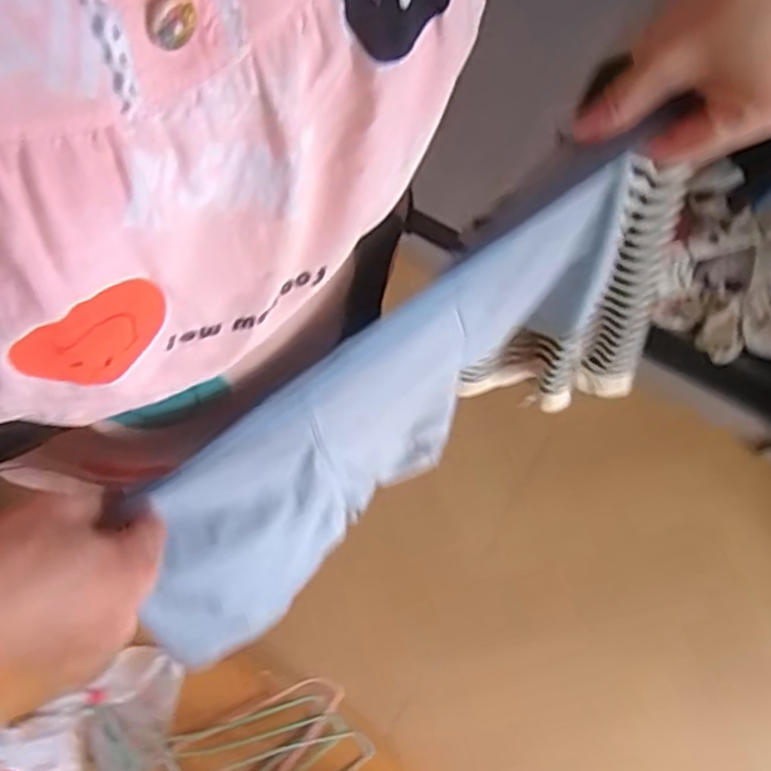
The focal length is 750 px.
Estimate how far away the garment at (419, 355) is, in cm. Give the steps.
Opposite edges: (158, 520), (687, 98)
Actual size ≈ 42.3 cm
Apparent size = √((687 − 158)² + (520 − 98)²) = 677 px
Depth = focal length × actual size / apparent size = 750 × 42.3 / 677 = 46.9 cm
